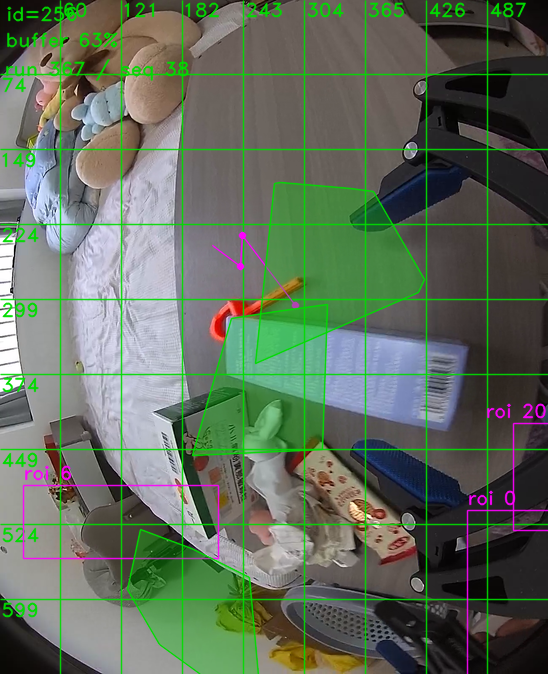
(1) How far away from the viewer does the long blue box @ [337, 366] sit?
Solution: About 13.7 cm
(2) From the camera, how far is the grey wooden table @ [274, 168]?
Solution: About 17.8 cm
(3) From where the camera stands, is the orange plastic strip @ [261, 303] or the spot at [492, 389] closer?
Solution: The spot at [492, 389]
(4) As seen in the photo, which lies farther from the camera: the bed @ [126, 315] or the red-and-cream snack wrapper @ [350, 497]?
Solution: The bed
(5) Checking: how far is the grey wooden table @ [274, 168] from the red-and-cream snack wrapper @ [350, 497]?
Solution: About 26.4 cm
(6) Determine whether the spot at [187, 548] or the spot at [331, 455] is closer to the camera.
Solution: The spot at [331, 455]
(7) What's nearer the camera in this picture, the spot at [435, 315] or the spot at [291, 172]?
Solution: The spot at [435, 315]
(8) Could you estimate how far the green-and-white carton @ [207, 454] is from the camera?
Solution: About 18.2 cm
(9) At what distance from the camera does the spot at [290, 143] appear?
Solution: About 16.7 cm
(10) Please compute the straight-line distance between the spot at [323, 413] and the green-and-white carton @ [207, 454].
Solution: About 9.6 cm
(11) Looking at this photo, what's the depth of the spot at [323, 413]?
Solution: About 18.3 cm
